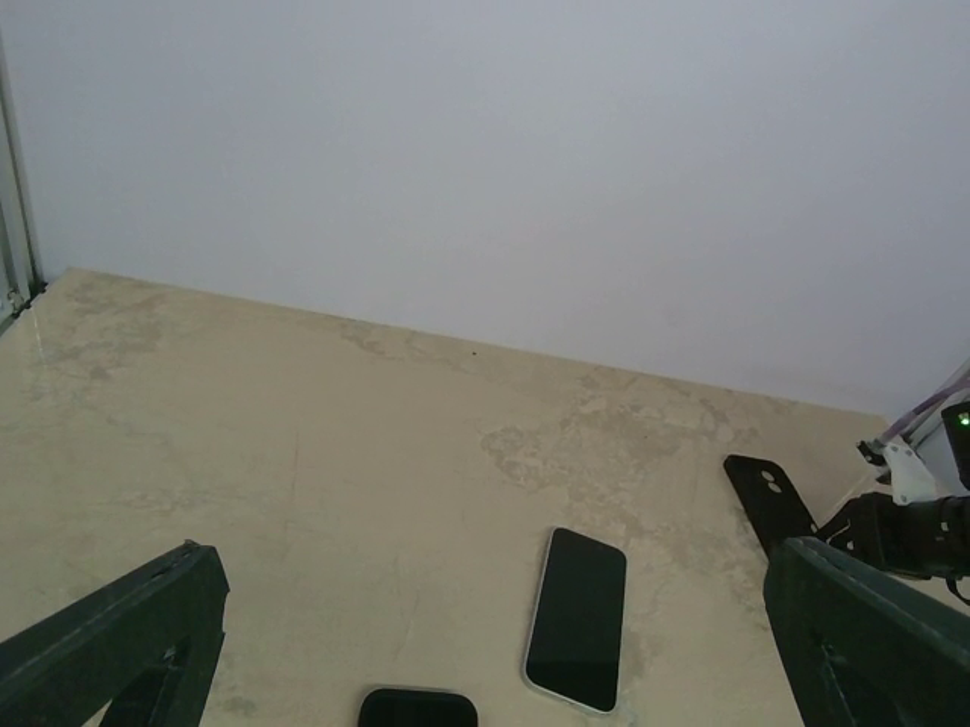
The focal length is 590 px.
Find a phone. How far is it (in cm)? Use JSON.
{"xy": [578, 624], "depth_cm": 45.6}
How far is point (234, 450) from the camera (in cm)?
50.1
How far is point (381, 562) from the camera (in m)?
0.459
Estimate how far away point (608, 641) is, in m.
0.453
